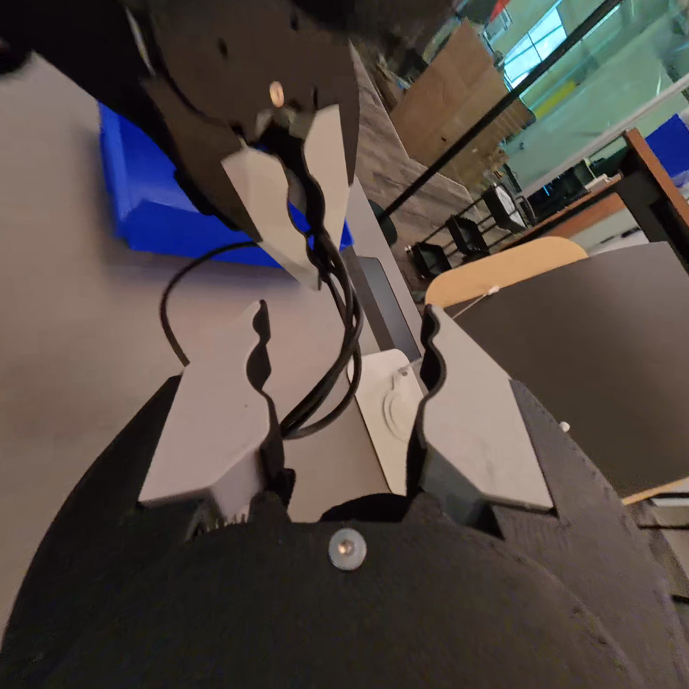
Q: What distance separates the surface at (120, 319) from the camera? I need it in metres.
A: 0.330
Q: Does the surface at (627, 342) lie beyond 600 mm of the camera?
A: no
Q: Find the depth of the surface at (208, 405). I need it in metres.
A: 0.081
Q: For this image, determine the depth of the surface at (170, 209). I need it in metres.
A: 0.312
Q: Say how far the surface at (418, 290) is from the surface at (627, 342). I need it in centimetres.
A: 182.7
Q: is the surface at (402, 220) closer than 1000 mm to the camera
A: no
